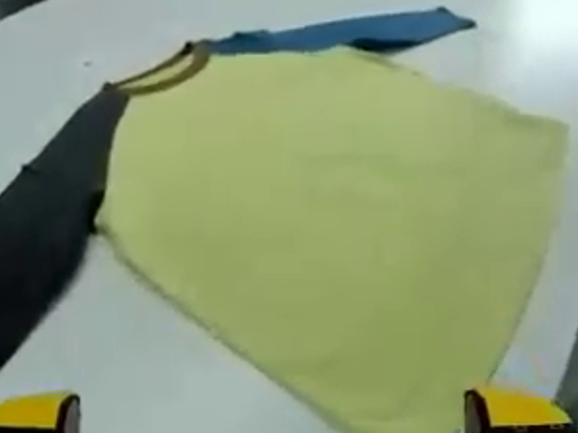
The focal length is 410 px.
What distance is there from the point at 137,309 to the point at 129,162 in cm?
13.8

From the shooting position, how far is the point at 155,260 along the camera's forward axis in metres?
0.25

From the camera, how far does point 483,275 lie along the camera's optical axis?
0.24 meters

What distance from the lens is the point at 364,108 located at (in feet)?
1.25

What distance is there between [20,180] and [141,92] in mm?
158

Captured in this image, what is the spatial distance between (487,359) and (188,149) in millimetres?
268

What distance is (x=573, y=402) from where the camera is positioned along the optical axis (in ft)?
0.58

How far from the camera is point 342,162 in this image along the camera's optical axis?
1.052 ft

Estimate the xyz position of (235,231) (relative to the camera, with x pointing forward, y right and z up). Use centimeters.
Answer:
(26.9, -3.5, -1.0)

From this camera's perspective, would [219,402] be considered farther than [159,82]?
No

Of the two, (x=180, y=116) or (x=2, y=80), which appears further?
(x=2, y=80)

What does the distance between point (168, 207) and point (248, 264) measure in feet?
0.25

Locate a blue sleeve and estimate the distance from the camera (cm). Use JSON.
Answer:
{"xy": [342, 34], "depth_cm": 51.8}

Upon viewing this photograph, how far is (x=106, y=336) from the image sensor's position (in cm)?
21.4

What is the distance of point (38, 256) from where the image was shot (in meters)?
0.24

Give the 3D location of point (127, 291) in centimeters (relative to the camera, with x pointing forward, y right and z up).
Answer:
(23.7, -9.8, -4.6)

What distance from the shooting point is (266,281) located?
0.792ft

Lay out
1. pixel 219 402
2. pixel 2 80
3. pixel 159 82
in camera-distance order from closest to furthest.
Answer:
pixel 219 402
pixel 159 82
pixel 2 80
